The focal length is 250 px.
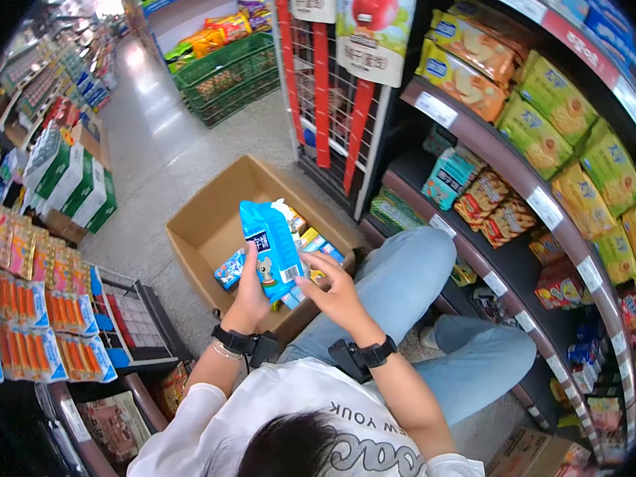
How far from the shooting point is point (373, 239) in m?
0.972

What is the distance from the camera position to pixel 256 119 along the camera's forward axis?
4.287 feet

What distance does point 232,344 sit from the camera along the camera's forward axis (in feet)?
1.156

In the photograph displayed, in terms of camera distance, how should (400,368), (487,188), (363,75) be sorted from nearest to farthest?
(400,368) < (363,75) < (487,188)

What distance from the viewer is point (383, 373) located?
32.1 cm

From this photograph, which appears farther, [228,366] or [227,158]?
[227,158]

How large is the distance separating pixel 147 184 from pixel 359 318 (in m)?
1.515

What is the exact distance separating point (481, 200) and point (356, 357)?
0.467m

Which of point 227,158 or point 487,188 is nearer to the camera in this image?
point 487,188

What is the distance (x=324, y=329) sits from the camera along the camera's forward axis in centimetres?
48.1

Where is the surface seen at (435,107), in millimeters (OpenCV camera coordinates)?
(217, -246, 371)

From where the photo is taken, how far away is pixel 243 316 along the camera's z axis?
1.187 feet

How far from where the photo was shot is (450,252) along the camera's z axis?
48.6cm

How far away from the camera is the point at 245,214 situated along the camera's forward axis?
37.0 cm

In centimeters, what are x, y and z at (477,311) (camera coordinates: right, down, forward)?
(58.4, 26.9, 73.8)

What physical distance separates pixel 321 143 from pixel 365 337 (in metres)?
0.616

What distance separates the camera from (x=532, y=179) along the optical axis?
29.9cm

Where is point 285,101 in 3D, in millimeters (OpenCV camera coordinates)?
(-116, -475, 756)

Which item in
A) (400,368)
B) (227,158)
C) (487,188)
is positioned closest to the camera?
(400,368)

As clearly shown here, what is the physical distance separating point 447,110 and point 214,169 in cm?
119.8

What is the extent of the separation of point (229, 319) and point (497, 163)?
0.523 m

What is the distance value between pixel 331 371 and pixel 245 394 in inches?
5.37
